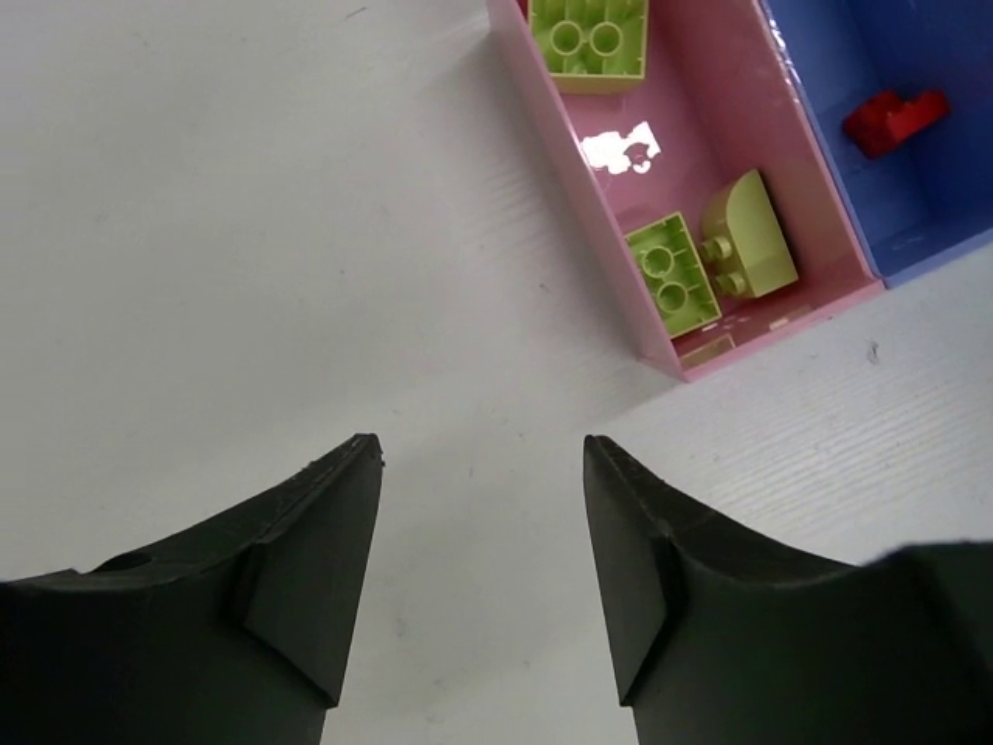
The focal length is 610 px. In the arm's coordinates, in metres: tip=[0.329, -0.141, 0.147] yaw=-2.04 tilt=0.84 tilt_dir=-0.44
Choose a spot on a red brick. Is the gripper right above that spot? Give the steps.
Red brick: at (896, 117)
Spot straight below the gripper: (498, 401)
Gap right in the image ≈ 0.157 m
Gap up in the image ≈ 0.112 m
Image right, in the arm's axes = (cos(yaw), sin(yaw)) = (cos(-2.04), sin(-2.04)) = (-0.452, -0.892)
Image up, in the arm's axes = (-sin(yaw), cos(yaw)) = (0.892, -0.452)
Move = gap right × image right + gap up × image up = 0.157 × (-0.452, -0.892) + 0.112 × (0.892, -0.452) = (0.029, -0.191) m
New position = tip + move = (0.329, -0.141) + (0.029, -0.191) = (0.358, -0.332) m
Length of the move = √(0.029² + (-0.191)²) = 0.193 m
Lined up (within 0.02 m)? 0.193 ≥ 0.02, so no
